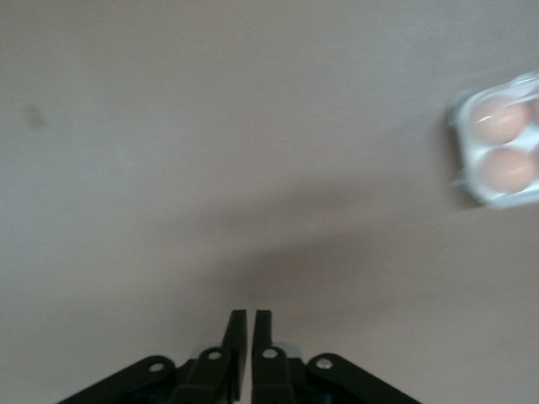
> Does the egg at (497,122) measure less than 20 millimeters from side to side?
no
